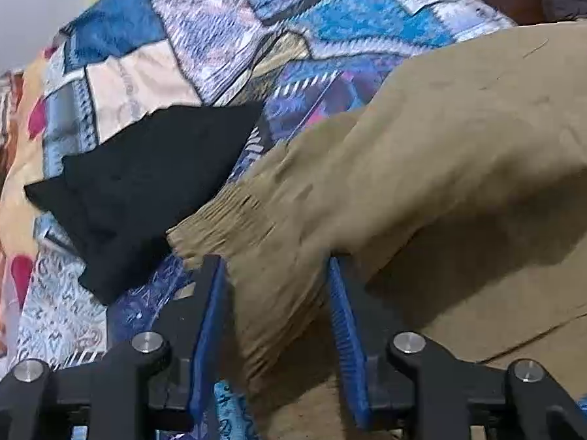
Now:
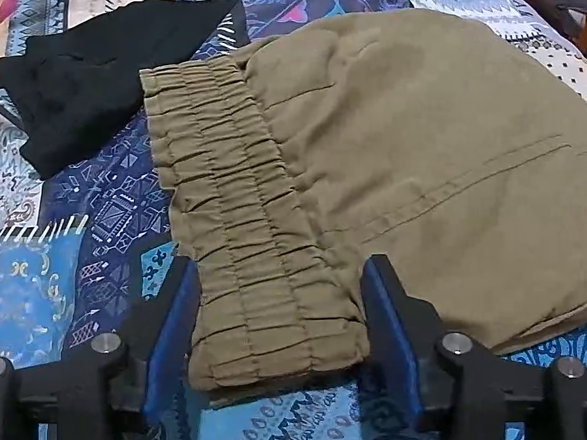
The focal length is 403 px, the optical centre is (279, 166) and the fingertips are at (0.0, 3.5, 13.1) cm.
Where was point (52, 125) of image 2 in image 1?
[105, 254]
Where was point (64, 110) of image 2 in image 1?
[115, 238]
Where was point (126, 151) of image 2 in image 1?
[180, 275]
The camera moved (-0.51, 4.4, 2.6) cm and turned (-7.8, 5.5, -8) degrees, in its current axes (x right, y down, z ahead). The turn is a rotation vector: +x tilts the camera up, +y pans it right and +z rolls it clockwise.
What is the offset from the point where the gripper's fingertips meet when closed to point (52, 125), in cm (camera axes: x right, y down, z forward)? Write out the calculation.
In image 1: (105, 254)
Lens distortion: too large to triangulate
Depth by eye ~ 29.5 cm
Right of the camera ~ -18.9 cm
Down from the camera ~ -3.4 cm
From the fingertips = (right, down, depth) - fingertips = (-18.9, -3.4, 29.5) - (0.0, 3.5, 13.1) = (-18.9, -6.9, 16.4) cm
Would the fingertips close on that exact spot? no
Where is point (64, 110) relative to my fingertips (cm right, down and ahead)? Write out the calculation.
In image 1: (115, 238)
Lens distortion: too large to triangulate
Depth by eye ~ 30.7 cm
Right of the camera ~ -18.4 cm
Down from the camera ~ -4.8 cm
From the fingertips = (right, down, depth) - fingertips = (-18.4, -4.8, 30.7) - (0.0, 3.5, 13.1) = (-18.4, -8.3, 17.6) cm
Would the fingertips close on that exact spot? no
